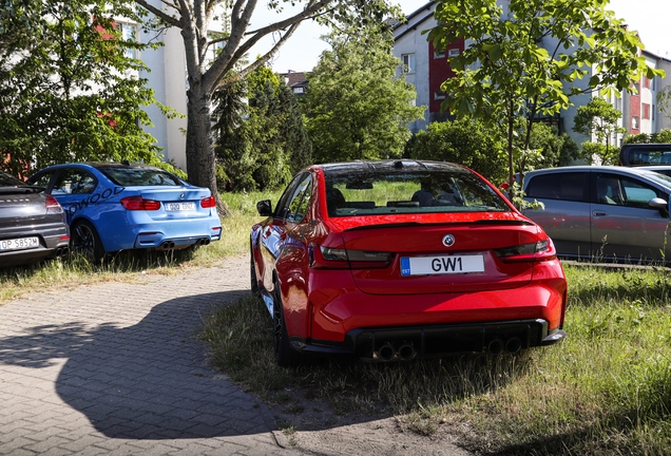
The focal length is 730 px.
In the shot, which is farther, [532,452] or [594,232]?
[594,232]

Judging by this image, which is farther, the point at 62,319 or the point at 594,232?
the point at 594,232

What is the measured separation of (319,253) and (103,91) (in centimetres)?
1348

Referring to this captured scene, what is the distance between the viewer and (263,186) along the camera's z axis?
34469mm

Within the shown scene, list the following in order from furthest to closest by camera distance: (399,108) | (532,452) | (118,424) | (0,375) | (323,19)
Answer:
(399,108) > (323,19) > (0,375) > (118,424) > (532,452)

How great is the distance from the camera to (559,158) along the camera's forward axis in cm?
4841

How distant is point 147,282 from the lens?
386 inches

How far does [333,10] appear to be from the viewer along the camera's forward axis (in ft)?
54.3

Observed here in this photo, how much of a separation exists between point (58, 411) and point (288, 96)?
3763cm

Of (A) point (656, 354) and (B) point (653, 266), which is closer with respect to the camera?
(A) point (656, 354)

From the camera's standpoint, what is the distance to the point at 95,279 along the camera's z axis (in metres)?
9.84

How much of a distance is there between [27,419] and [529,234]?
133 inches

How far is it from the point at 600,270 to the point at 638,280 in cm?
134

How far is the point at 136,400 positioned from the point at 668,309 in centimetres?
491

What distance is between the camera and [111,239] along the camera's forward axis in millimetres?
10172

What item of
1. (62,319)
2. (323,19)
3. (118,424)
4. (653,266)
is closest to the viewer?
(118,424)

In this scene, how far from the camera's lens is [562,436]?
153 inches

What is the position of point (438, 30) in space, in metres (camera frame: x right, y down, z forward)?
(1.04, -2.00, 7.42)

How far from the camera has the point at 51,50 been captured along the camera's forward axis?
1633 cm

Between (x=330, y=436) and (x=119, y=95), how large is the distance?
13957mm

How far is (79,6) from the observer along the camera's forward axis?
1564cm

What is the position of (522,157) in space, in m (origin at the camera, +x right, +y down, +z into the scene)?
(2.13, -0.80, 8.33)

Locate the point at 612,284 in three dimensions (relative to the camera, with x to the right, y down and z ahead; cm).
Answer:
(310, 63, 822)
